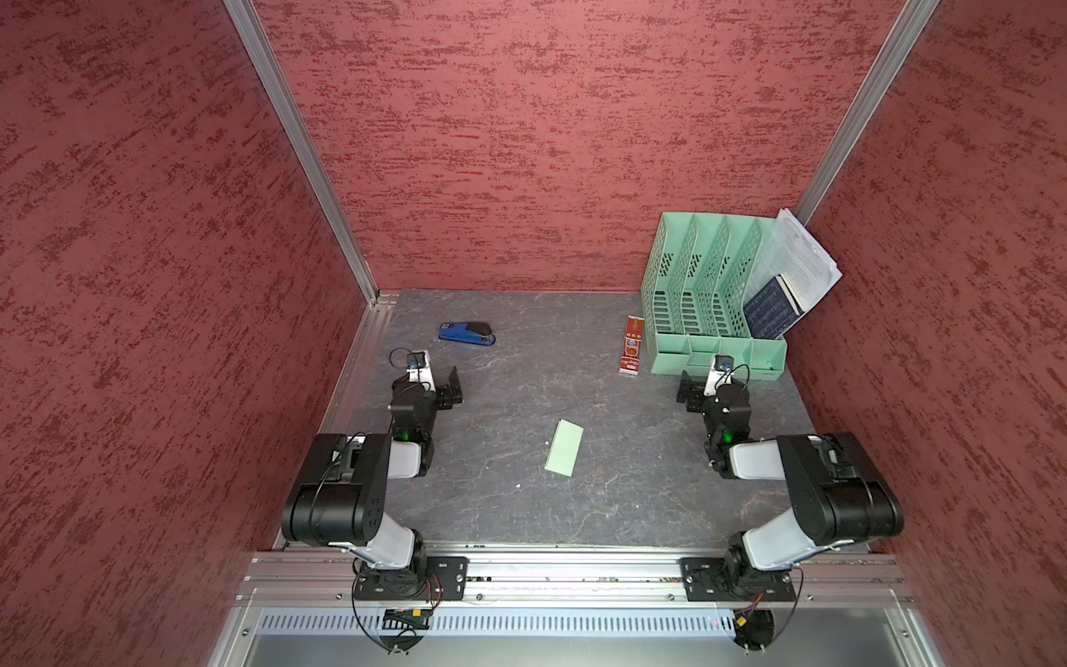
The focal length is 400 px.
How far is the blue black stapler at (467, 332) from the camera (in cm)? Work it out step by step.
Physical size ≈ 15.5 cm
Endpoints: (439, 328), (495, 336)
Size in pixels = √((495 - 439)² + (336 - 328)²) = 57 px
Depth = focal length · physical size / size in pixels = 400 · 15.5 / 57 = 108.8 cm
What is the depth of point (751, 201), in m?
1.025
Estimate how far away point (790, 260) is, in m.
0.990
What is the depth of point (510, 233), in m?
1.108
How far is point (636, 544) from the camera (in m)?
0.797
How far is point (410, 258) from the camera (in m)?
1.172
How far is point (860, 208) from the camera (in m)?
0.867
